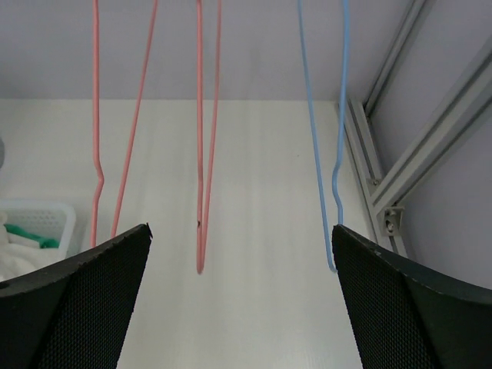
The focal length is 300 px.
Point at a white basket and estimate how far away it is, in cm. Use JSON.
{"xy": [50, 219], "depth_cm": 48.8}
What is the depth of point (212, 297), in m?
0.509
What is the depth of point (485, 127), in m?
0.391
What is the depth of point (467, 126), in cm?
34.9
